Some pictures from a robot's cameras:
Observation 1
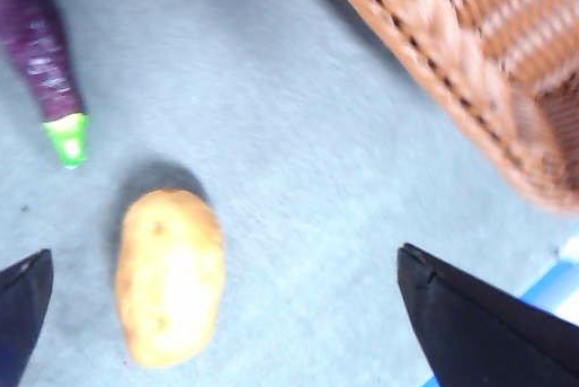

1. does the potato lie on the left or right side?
Left
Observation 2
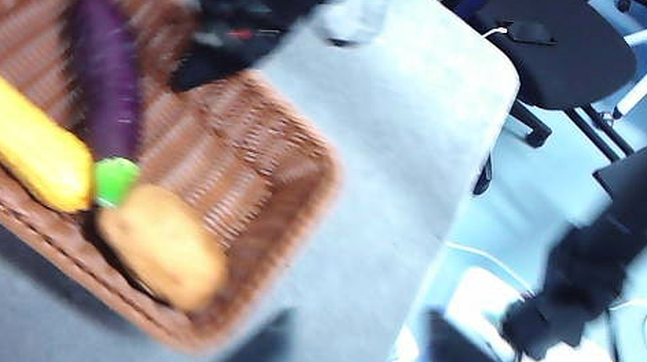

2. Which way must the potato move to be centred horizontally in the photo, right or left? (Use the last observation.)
Right
